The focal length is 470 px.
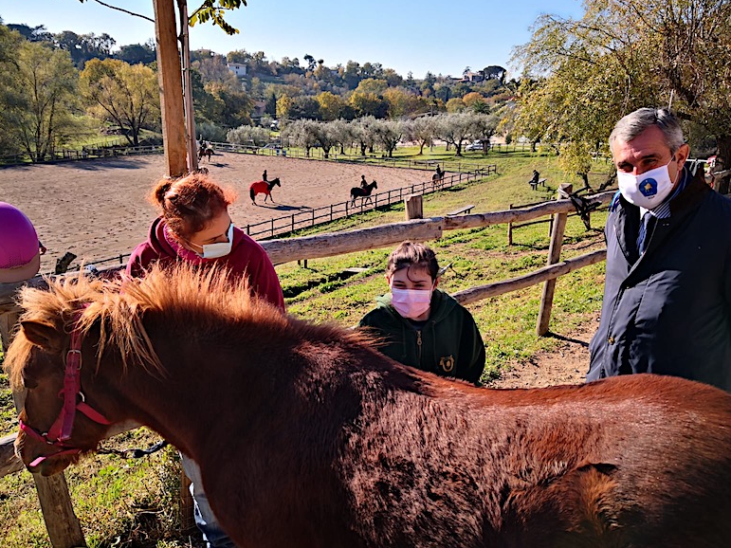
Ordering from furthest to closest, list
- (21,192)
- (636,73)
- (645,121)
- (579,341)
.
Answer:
1. (21,192)
2. (636,73)
3. (579,341)
4. (645,121)

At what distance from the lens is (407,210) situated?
4.82 meters

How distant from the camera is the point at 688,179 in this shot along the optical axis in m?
2.08

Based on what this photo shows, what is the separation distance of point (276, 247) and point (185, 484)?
1.69m

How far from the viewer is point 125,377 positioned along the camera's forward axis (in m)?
1.83

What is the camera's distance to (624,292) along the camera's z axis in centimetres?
219

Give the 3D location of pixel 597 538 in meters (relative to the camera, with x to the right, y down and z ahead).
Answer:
(0.59, 0.67, 1.20)

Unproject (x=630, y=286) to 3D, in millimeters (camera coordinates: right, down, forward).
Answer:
(1203, 58, 2164)

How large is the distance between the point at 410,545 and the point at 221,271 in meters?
1.28

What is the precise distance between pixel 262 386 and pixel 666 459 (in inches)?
48.7

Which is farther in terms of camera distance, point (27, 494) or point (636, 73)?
point (636, 73)

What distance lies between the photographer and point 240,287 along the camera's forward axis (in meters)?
1.89

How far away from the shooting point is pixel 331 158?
57.6m

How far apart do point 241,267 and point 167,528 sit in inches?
83.5

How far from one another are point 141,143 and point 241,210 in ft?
118

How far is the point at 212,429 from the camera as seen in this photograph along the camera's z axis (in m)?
1.74

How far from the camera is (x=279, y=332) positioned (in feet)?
5.88

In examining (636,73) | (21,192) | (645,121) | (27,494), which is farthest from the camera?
(21,192)

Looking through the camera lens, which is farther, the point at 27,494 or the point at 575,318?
the point at 575,318

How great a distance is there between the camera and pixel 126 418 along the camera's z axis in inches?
76.5

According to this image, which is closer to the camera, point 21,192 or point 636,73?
point 636,73

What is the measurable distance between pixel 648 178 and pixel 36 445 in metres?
2.81

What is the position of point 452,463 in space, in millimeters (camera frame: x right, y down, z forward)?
(249, 541, 1358)
